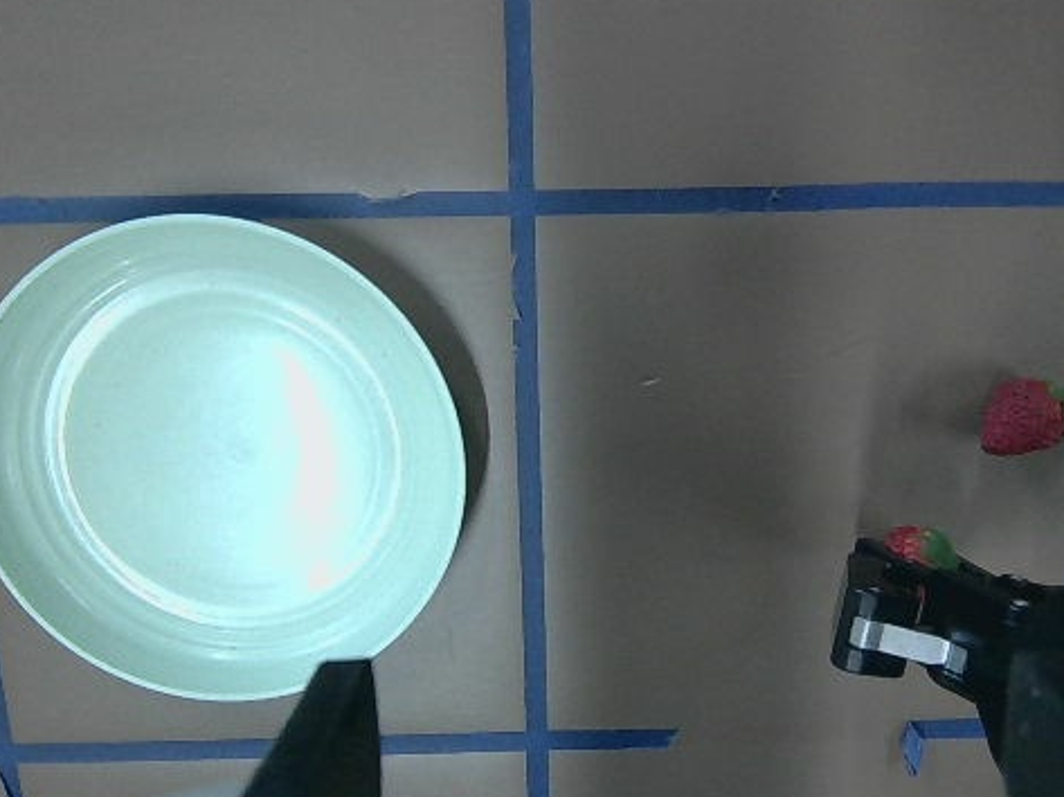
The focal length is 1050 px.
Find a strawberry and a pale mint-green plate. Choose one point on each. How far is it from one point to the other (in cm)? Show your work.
Strawberry: at (1024, 422), depth ≈ 41.8 cm
Pale mint-green plate: at (214, 462), depth ≈ 43.8 cm
Offset in the image plane ≈ 33.0 cm
Depth offset = 43.8 - 41.8 = 2.0 cm
Straight-line distance = √(offset in the image plane² + depth offset²) = √(33.0² + 2.0²) = 33.1 cm
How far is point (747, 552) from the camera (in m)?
0.458
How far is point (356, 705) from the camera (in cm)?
13.4
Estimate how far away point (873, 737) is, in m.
0.481
